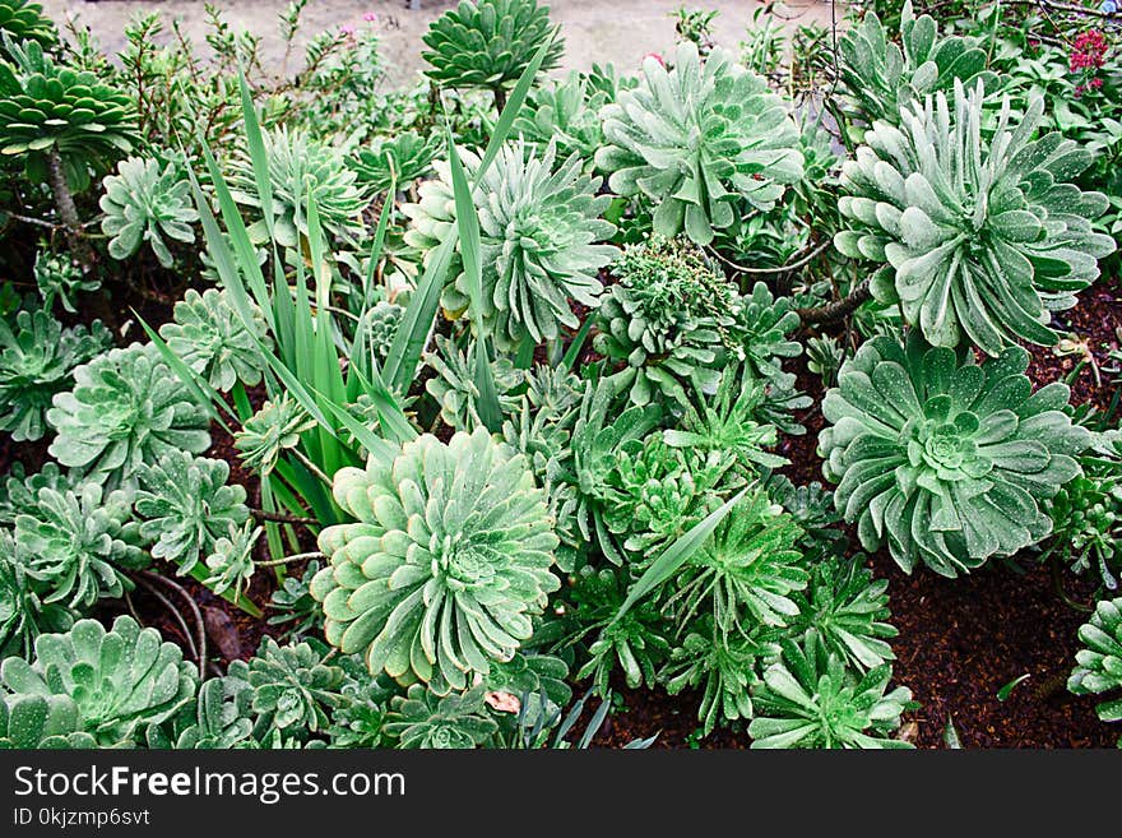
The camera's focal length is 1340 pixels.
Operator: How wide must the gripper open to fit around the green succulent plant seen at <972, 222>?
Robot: 21.2 centimetres or so.
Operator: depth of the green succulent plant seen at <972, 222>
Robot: Its depth is about 108.1 centimetres.
